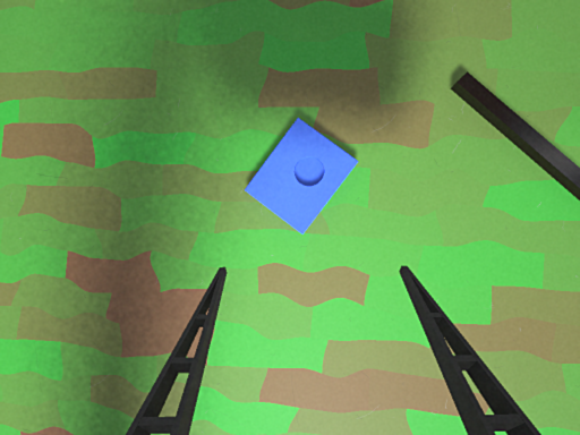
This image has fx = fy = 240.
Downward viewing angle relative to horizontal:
85 deg
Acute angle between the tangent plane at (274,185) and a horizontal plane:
0 deg
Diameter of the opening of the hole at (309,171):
2.3 centimeters
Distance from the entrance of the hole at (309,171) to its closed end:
0.4 centimeters
